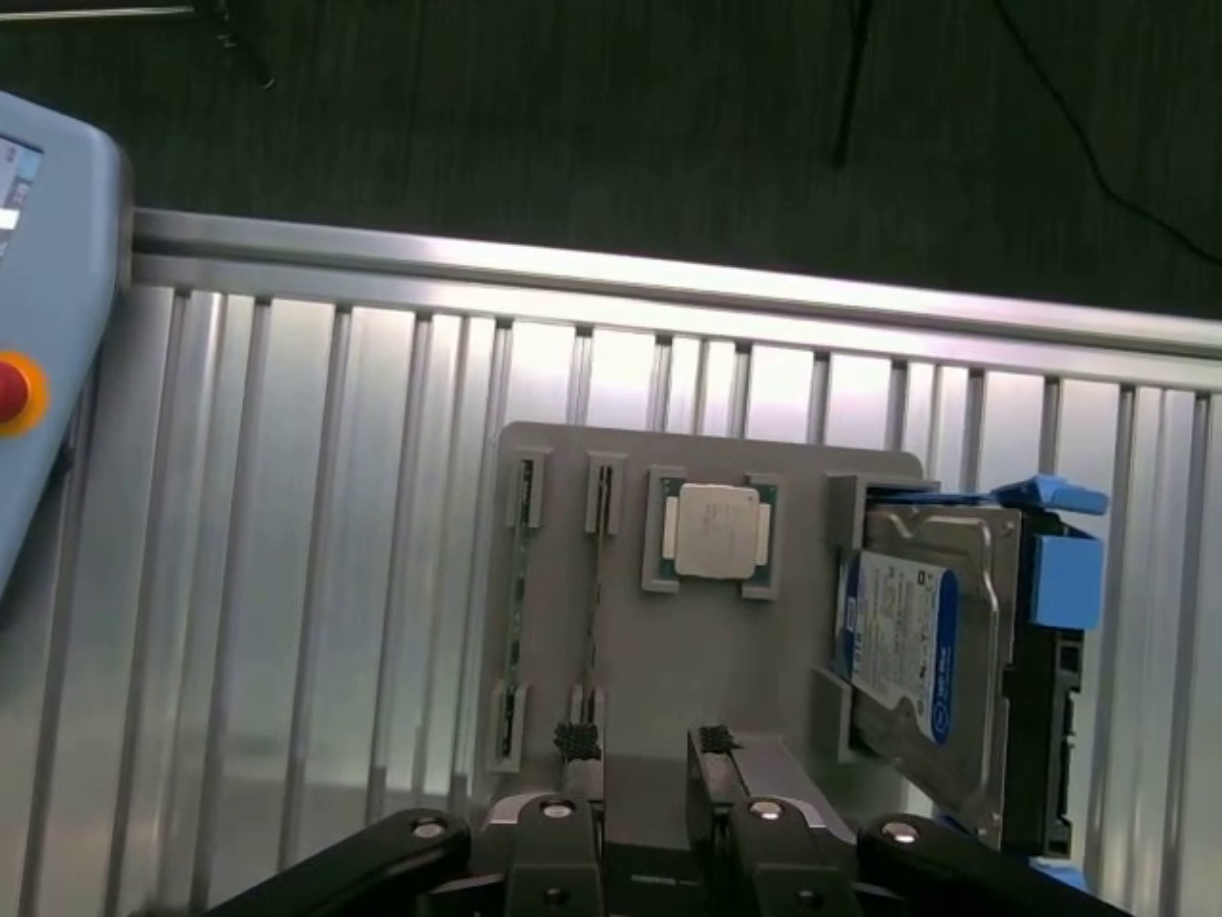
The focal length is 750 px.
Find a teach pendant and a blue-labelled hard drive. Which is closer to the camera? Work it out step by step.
Teach pendant: pixel (39, 287), depth ~ 32.6 cm
Blue-labelled hard drive: pixel (915, 648), depth ~ 27.3 cm
Compare the depths: 27.3 < 32.6
Answer: blue-labelled hard drive
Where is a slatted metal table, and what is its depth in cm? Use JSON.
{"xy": [308, 575], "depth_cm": 36.4}
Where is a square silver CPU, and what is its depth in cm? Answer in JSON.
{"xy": [716, 530], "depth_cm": 35.1}
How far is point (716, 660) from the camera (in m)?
0.361
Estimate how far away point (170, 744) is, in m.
0.359
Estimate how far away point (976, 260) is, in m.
1.251
